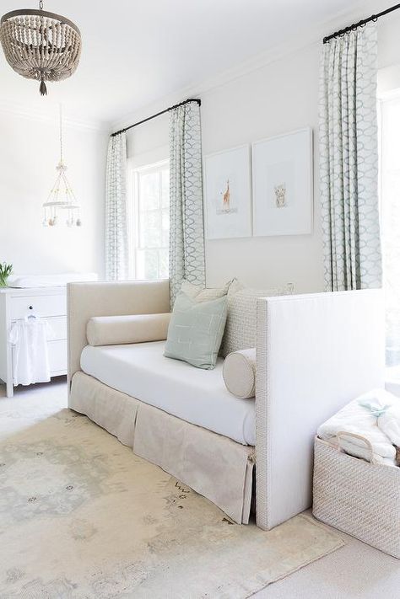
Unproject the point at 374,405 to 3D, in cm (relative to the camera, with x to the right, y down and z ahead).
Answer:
(72, 44, 197)

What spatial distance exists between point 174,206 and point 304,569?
2.90m

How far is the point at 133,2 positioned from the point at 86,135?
7.58 feet

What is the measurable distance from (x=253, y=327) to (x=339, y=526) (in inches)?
41.7

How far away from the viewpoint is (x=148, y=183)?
15.2 ft

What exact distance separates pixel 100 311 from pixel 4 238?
60.9 inches

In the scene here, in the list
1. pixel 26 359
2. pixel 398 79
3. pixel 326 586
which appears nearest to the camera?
pixel 326 586

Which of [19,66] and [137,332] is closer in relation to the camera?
[19,66]

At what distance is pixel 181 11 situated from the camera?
8.88 feet

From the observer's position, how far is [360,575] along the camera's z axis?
1.56 metres

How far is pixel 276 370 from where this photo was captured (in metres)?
1.81

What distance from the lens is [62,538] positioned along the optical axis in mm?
1758

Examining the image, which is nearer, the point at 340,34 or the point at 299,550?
the point at 299,550

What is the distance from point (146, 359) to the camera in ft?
9.06

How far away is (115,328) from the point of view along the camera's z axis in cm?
319

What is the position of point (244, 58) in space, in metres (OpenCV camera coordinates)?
(0.31, -1.67, 3.33)

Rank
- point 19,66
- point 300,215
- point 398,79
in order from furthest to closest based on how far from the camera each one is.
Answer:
point 300,215 → point 398,79 → point 19,66

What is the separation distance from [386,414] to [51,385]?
9.82 feet

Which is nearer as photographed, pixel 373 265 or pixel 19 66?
pixel 19 66

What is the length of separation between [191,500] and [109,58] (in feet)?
9.43

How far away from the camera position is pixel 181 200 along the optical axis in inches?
152

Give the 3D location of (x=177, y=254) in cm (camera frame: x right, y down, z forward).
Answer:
(-18, -36, 384)

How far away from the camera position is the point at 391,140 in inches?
106
